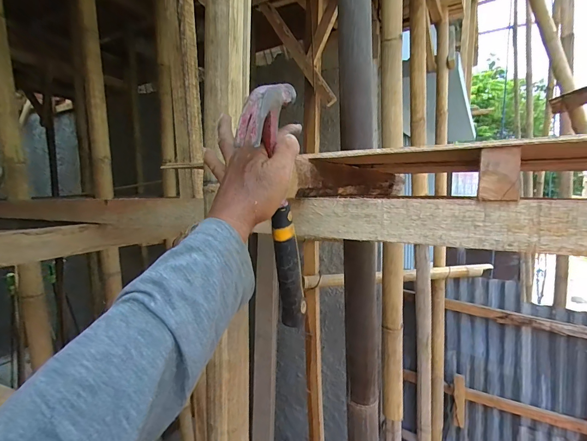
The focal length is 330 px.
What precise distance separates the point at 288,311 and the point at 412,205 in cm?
20.2

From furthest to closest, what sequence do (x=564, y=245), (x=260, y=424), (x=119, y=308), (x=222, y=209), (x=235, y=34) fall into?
1. (x=260, y=424)
2. (x=235, y=34)
3. (x=564, y=245)
4. (x=222, y=209)
5. (x=119, y=308)

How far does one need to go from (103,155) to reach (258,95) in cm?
143.2

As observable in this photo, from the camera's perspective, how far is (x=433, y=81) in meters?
2.026

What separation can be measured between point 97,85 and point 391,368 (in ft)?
5.449

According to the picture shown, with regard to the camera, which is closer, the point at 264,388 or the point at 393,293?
the point at 393,293

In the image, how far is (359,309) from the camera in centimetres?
88.6

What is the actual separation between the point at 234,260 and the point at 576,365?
226.0 cm

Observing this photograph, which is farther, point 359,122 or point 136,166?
point 136,166

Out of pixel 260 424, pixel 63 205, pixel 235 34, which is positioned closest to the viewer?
pixel 235 34

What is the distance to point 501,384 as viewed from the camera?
198.0 cm

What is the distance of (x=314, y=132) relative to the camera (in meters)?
1.743

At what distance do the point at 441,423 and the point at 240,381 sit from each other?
6.910ft

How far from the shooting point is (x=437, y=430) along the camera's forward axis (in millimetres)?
2074

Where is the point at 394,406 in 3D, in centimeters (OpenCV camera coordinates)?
(39.3, 72.4, 128.4)

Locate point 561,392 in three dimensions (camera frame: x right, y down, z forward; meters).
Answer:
(1.468, 0.944, 1.811)

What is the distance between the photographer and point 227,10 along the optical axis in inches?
18.46

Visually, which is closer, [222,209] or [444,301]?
[222,209]

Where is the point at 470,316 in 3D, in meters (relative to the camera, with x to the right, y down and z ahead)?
(1.102, 0.599, 2.055)

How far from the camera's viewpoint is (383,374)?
1282 mm

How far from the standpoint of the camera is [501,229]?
364mm

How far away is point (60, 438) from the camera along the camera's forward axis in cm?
17.8

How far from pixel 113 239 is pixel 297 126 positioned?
0.705 metres
